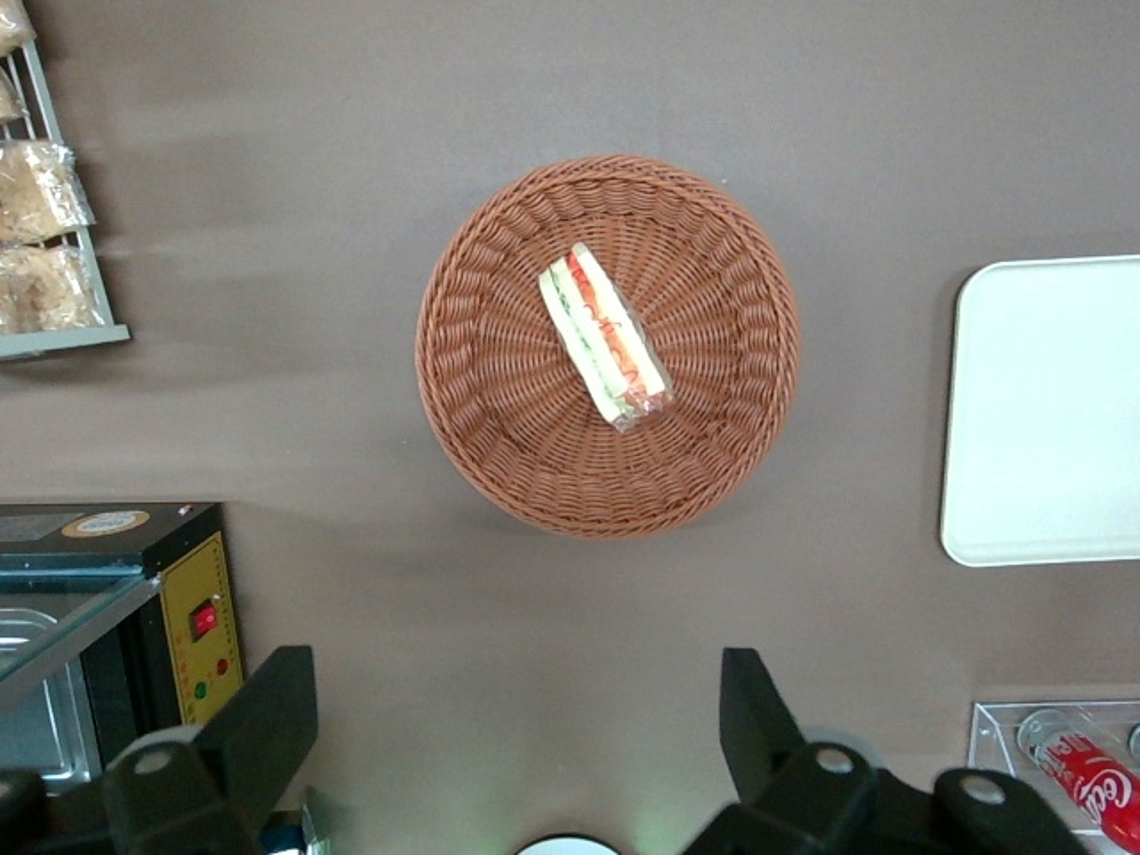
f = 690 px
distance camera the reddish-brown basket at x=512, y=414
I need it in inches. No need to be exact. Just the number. 23
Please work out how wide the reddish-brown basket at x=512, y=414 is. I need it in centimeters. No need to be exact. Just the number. 29
